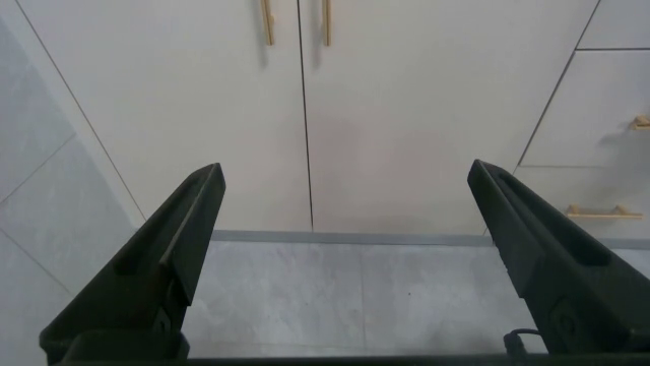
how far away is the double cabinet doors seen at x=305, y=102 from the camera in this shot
54.4 cm

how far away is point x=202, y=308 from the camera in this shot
76.9 cm

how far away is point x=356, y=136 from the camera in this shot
58.8 cm

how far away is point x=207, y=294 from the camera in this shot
79.3 cm

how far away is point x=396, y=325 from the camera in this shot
73.9 cm

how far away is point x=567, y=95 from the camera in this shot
52.2 cm

